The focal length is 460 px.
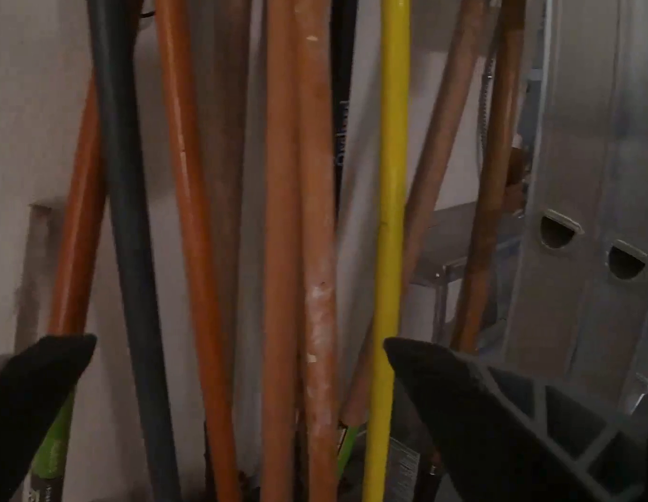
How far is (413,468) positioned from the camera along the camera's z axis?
2.456 ft

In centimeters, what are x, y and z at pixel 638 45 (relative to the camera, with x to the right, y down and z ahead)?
(28.5, -17.8, 39.2)

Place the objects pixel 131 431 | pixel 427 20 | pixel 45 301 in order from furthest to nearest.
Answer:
pixel 427 20
pixel 131 431
pixel 45 301

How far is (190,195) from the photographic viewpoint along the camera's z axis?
1.044ft

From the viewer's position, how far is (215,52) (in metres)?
0.368

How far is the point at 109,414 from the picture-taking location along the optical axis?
20.83 inches

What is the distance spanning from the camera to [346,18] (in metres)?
0.467

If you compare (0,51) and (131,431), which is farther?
(131,431)

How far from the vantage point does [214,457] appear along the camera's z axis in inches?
15.33

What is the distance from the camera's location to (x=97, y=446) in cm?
53.9

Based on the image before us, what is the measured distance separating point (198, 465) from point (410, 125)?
0.608m

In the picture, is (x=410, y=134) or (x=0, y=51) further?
(x=410, y=134)

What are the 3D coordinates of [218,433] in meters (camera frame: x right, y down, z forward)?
(-0.085, 0.155, 0.381)

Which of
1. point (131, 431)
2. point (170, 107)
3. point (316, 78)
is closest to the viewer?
point (170, 107)

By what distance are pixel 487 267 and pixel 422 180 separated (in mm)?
199

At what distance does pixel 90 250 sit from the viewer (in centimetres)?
35.0

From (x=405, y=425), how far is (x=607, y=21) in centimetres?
61.7

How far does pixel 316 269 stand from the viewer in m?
0.338

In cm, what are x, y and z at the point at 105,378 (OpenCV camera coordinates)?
(-24.8, 15.2, 50.3)

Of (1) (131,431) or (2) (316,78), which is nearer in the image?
(2) (316,78)

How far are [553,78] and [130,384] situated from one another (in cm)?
56.6

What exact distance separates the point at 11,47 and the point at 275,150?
230 millimetres

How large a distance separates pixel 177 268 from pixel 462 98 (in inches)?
14.40
